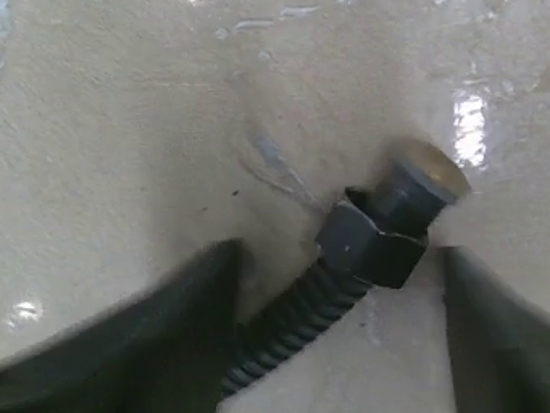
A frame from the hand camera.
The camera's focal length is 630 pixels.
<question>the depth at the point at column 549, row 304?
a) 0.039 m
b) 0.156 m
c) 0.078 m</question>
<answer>b</answer>
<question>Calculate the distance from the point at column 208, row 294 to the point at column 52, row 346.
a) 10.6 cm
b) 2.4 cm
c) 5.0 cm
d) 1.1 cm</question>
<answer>c</answer>
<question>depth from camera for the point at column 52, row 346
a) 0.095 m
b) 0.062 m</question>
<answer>a</answer>
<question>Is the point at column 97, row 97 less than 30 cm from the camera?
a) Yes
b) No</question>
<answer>a</answer>
